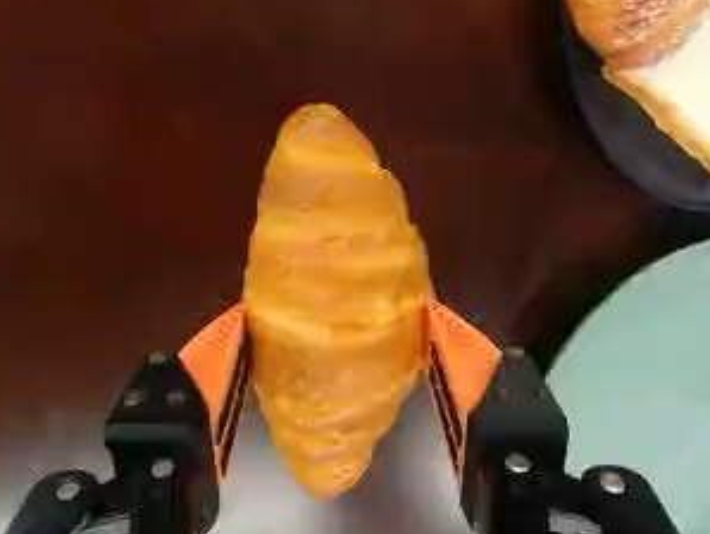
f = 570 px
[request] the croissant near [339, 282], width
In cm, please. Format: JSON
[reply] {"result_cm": 6}
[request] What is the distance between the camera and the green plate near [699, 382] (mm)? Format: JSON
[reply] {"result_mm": 386}
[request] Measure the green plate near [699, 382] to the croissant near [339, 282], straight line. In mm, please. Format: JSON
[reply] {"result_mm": 338}
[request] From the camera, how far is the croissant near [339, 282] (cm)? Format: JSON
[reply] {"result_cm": 17}
